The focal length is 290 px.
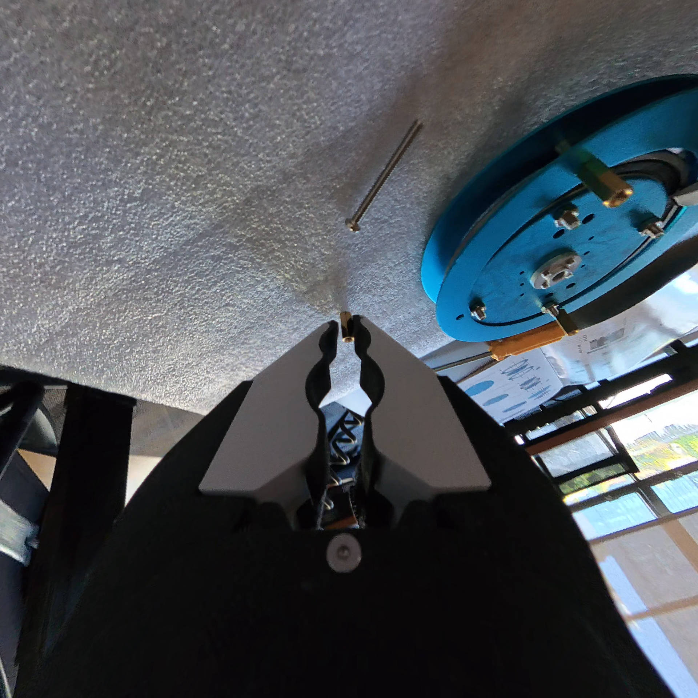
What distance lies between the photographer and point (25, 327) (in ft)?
0.336

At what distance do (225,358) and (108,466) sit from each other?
0.425 metres

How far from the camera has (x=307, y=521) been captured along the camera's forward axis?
0.418 feet

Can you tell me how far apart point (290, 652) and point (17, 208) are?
0.114 meters

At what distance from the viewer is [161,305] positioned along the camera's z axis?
0.370 ft

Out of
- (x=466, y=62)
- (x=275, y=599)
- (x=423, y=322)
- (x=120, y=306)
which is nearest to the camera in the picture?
(x=275, y=599)

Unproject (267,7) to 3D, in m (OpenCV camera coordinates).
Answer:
(-0.017, -0.071, 0.061)

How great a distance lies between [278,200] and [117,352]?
9.6cm

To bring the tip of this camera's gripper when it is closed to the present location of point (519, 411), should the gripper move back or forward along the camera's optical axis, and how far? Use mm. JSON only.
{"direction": "forward", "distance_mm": 363}

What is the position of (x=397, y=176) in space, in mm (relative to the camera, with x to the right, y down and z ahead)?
(17, -59, 100)

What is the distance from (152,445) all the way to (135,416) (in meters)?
0.399

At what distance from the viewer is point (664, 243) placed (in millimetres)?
138

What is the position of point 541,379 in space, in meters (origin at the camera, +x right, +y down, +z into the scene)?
(0.267, 0.042, 0.405)

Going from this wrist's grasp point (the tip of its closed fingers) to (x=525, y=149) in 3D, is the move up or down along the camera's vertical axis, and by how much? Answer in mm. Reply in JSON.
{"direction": "up", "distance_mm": 52}

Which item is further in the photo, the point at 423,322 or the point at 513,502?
the point at 423,322

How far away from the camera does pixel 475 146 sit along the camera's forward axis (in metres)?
0.100

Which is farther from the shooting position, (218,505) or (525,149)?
(525,149)

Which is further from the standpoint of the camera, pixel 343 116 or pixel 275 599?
pixel 343 116

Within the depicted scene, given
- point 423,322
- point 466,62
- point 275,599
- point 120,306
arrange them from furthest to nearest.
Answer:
point 423,322 → point 120,306 → point 466,62 → point 275,599

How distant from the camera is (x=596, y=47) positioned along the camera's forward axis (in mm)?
87

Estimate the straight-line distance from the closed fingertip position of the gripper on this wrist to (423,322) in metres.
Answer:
0.060

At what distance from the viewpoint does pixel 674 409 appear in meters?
2.664

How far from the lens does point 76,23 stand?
55mm

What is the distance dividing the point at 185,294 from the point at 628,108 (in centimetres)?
15.5

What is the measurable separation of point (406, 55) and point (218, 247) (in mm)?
76

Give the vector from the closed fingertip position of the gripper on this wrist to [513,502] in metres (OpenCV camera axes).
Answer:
(0.036, 0.045, -0.092)

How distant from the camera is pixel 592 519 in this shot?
259.3 cm
